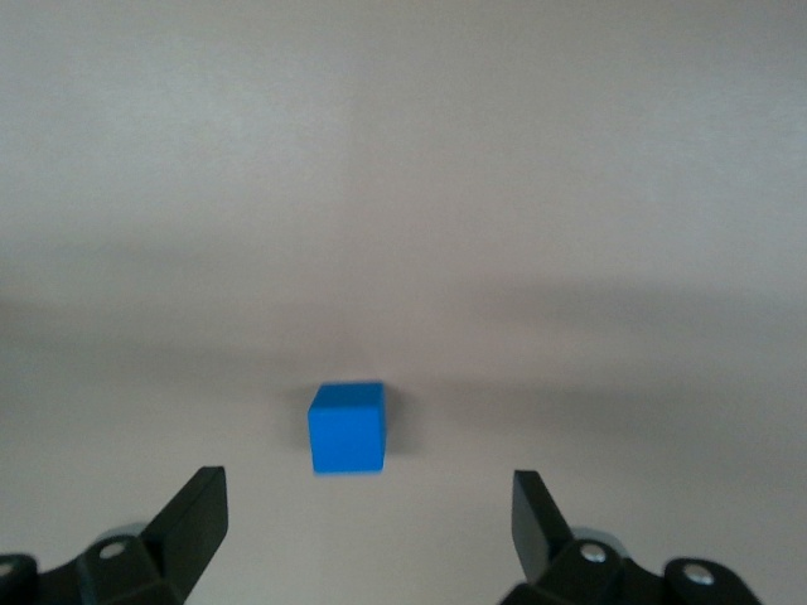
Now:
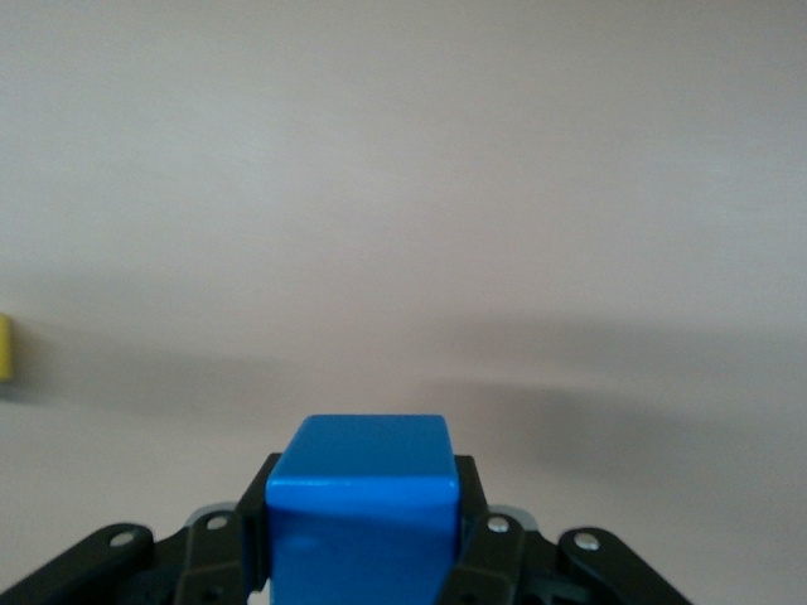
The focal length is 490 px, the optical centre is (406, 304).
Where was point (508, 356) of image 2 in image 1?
[247, 273]
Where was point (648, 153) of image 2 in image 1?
[360, 71]
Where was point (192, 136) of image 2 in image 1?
out of view
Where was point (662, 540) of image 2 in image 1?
[403, 443]
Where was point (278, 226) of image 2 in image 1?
[18, 147]
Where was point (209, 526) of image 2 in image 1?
on the gripper
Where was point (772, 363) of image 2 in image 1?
[489, 277]
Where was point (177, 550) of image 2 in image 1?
on the gripper
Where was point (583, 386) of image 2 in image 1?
[318, 301]
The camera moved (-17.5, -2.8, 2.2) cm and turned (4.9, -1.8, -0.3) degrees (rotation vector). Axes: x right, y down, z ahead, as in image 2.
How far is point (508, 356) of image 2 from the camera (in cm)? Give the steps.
Match in image 1: (247, 273)
Lens distortion: small
With the camera's turn undone = (247, 273) rotated by (-4.9, 1.8, 0.3) degrees = (264, 314)
Shift in x = 264 - 508 = -244 px
Pixels from centre = 264 - 406 = -142 px
Depth = (focal length * move right - pixels from centre * move ahead) / shift = (490 * (-17.5) - (-142) * 2.2) / (-244) = (-8575 - (-312.4)) / (-244) = -8262.6 / (-244) = 33.9 cm
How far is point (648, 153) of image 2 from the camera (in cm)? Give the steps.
Match in image 1: (360, 71)
Lens distortion: small
With the camera's turn undone = (360, 71) rotated by (-4.9, 1.8, 0.3) degrees = (378, 121)
Shift in x = 378 - 648 = -270 px
Pixels from centre = 378 - 406 = -28 px
Depth = (focal length * move right - pixels from centre * move ahead) / shift = (490 * (-17.5) - (-28) * 2.2) / (-270) = (-8575 - (-61.6)) / (-270) = -8513.4 / (-270) = 31.5 cm
